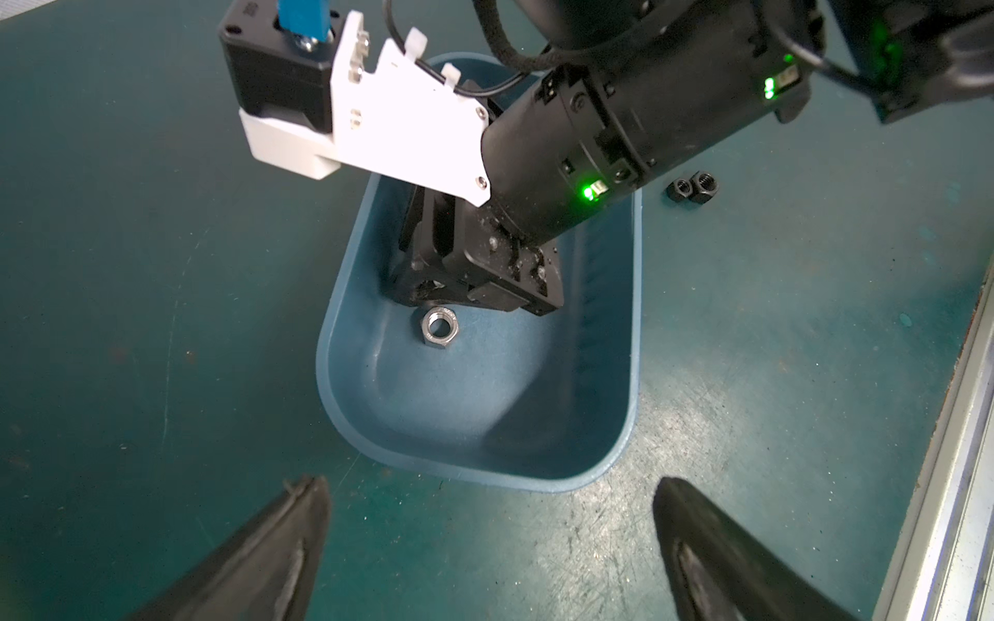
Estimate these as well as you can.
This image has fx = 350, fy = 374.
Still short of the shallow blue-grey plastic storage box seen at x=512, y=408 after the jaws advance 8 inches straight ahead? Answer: No.
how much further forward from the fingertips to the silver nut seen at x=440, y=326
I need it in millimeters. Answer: Around 142 millimeters.
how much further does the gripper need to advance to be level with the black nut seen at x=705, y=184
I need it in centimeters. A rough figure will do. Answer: Around 26 centimeters.
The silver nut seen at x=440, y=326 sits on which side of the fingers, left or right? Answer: Left.
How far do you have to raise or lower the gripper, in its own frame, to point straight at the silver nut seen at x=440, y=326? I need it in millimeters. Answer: Down 34 millimeters.
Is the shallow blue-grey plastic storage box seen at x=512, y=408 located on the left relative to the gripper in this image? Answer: No.
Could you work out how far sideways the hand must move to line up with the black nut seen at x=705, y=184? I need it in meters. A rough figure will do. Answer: Right 0.19 meters.
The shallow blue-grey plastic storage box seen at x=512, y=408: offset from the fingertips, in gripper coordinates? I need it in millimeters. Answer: Right 14 millimeters / down 75 millimeters / forward 113 millimeters.
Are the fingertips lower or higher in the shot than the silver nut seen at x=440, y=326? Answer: Lower.
